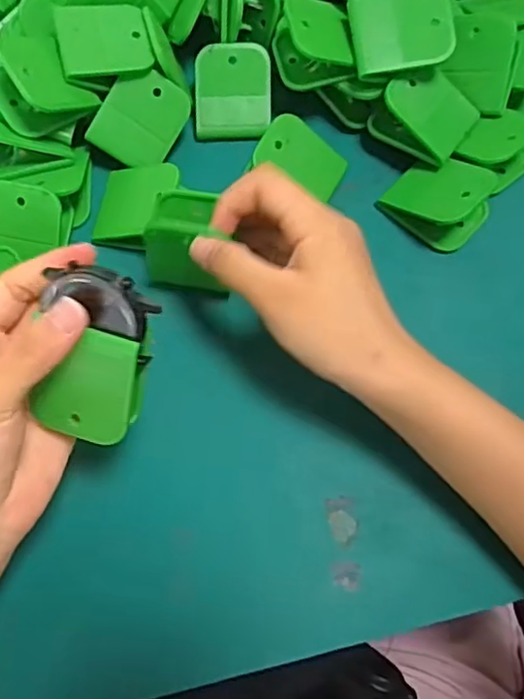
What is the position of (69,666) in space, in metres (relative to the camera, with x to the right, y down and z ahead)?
(-0.099, 0.160, 0.305)

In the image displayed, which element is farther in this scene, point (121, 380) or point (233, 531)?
point (233, 531)

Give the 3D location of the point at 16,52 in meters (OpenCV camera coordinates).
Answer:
(-0.136, -0.163, 0.331)

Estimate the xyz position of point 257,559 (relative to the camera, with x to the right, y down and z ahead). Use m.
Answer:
(-0.004, 0.111, 0.327)

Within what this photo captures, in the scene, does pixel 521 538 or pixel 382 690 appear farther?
pixel 382 690

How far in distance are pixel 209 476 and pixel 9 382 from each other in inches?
5.51

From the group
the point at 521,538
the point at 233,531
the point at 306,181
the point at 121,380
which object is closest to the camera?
the point at 121,380

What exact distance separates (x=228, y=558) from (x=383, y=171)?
25.3 cm

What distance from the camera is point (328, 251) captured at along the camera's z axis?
290 millimetres

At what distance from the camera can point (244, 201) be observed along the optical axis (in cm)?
30.2

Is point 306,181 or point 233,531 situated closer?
point 233,531

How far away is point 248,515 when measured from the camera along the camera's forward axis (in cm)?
33.5

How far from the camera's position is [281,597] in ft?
1.046

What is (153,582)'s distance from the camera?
32.3 centimetres

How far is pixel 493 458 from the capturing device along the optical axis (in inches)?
11.09

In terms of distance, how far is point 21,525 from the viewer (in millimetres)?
268

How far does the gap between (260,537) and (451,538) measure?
97 mm

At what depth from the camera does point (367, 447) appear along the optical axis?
13.38 inches

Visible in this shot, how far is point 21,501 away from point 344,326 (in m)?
0.163

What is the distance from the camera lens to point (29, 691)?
29.7 centimetres

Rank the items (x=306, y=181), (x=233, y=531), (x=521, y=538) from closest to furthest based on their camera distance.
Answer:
1. (x=521, y=538)
2. (x=233, y=531)
3. (x=306, y=181)

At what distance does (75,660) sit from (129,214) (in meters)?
0.248

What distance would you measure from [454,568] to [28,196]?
30.2cm
